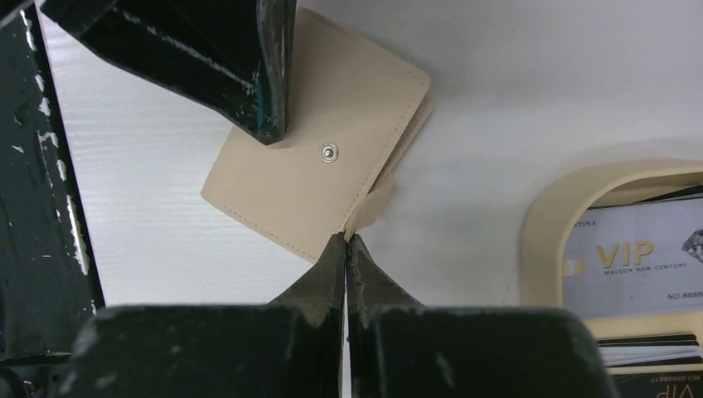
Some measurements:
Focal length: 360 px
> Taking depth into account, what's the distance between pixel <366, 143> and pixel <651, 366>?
7.7 inches
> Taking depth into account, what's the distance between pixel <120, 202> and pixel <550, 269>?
8.7 inches
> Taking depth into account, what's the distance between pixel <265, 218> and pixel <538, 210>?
5.3 inches
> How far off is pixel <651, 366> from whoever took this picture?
7.5 inches
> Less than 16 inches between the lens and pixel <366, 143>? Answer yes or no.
Yes
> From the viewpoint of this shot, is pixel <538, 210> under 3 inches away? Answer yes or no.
No
